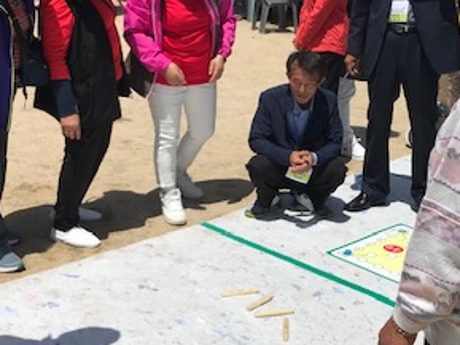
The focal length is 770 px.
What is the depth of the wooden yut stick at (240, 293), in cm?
381.1
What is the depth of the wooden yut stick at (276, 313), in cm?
362.5
